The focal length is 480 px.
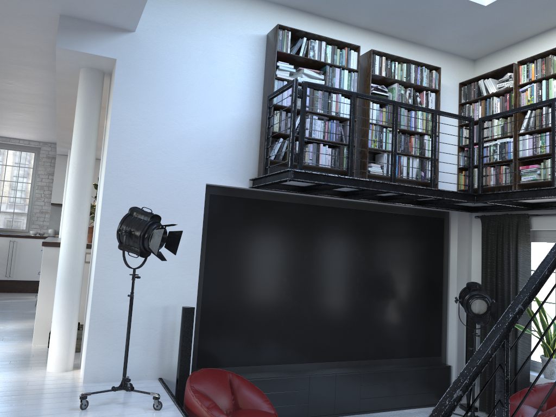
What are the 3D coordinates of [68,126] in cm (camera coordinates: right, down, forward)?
(-336, -100, 773)

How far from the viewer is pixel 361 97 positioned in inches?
183

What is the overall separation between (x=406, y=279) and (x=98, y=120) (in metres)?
4.04

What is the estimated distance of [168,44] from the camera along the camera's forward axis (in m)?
4.84

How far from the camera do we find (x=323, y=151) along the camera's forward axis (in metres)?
5.19

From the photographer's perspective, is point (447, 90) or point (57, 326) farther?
point (447, 90)

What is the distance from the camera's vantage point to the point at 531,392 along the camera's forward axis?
191 inches

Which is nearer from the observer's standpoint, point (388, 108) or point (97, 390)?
point (97, 390)

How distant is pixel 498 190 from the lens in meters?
6.01

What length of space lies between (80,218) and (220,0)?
268cm

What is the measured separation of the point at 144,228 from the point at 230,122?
1.68 m

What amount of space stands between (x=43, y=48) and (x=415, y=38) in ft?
14.4

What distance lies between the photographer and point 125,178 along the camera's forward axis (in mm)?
4561

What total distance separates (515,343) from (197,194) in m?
3.71

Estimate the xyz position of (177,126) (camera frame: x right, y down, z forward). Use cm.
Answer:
(-101, -62, 481)

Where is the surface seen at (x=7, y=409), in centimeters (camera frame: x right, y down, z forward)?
(-200, 163, 356)

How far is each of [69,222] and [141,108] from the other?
4.36 ft

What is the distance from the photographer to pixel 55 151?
11.0 m

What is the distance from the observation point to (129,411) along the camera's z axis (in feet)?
12.0

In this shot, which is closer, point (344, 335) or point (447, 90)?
point (344, 335)

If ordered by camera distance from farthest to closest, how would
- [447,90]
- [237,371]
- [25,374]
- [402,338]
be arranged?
[447,90] > [402,338] > [237,371] > [25,374]

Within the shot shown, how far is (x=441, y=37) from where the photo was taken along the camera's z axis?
235 inches

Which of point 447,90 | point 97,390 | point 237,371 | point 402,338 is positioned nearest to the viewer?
point 97,390
